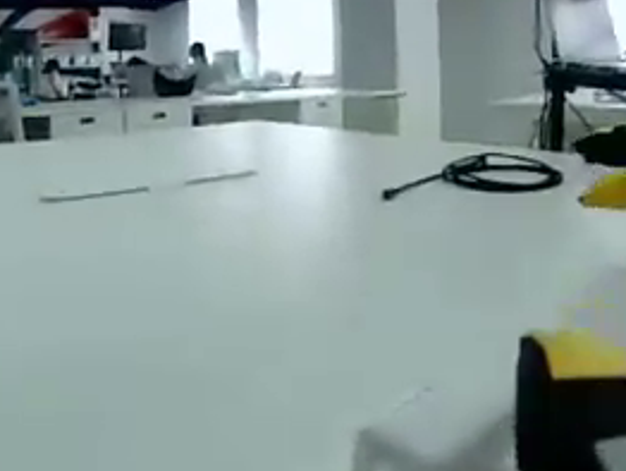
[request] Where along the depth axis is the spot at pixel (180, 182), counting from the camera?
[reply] Roughly 63.2 cm.
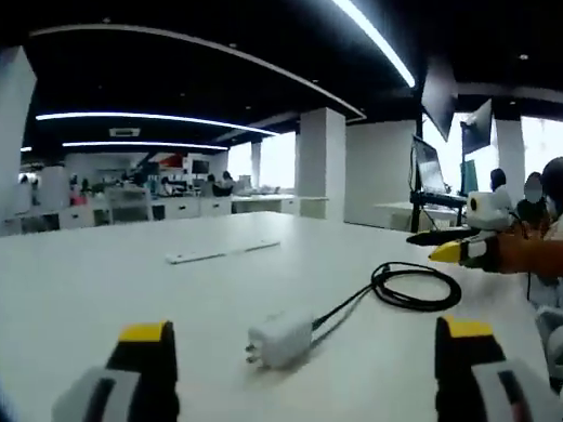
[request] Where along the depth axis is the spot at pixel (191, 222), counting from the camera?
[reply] Roughly 93.1 cm.
